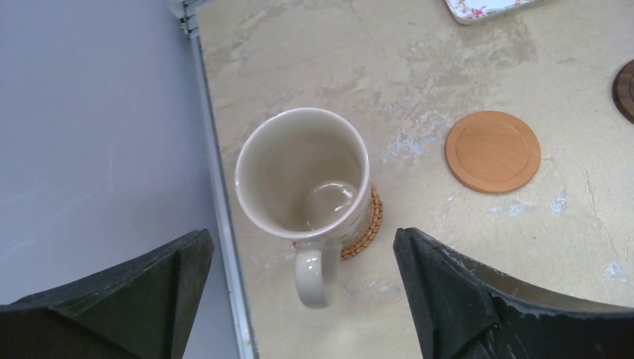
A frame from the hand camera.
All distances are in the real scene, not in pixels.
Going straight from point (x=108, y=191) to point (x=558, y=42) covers 47.5cm.
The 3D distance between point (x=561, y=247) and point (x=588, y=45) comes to 22.5cm.
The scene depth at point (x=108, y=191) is 26.2cm.
